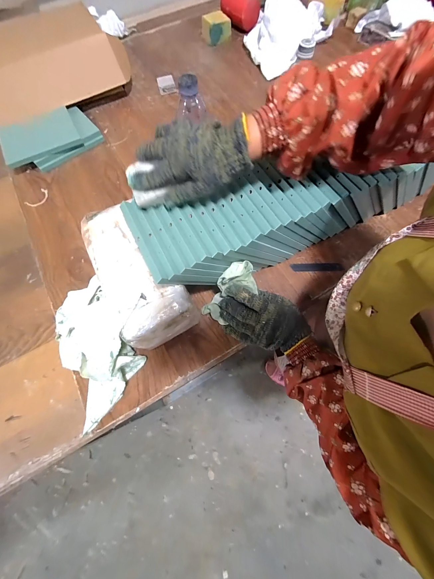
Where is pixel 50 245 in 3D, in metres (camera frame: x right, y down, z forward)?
(-0.347, -0.092, 0.463)

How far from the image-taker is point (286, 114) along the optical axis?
243 mm

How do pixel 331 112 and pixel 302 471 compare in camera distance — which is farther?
pixel 302 471

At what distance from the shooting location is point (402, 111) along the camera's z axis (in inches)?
8.51

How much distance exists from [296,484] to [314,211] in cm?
120.7

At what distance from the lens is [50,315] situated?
1.333 feet

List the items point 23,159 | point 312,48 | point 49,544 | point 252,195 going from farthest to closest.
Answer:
1. point 49,544
2. point 23,159
3. point 312,48
4. point 252,195

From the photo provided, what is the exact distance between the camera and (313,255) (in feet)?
1.445

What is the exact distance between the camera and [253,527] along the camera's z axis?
0.938m

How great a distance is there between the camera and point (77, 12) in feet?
2.082

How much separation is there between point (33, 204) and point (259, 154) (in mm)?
525

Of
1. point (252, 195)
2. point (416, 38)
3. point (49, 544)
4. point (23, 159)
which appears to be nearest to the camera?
point (416, 38)

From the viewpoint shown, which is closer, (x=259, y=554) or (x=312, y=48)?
(x=312, y=48)

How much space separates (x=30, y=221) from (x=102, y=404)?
1.393ft

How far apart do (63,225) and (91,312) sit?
27.1 centimetres

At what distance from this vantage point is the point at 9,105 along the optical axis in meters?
0.542

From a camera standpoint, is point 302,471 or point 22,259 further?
point 302,471

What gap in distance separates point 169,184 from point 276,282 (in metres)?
0.249

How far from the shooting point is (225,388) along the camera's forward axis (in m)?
1.116

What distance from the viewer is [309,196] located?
1.067ft

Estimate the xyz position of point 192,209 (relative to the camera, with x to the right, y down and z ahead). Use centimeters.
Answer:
(-3.5, -11.5, 32.1)

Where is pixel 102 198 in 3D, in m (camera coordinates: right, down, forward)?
(-0.258, -0.205, 0.501)

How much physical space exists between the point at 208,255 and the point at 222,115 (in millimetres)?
524
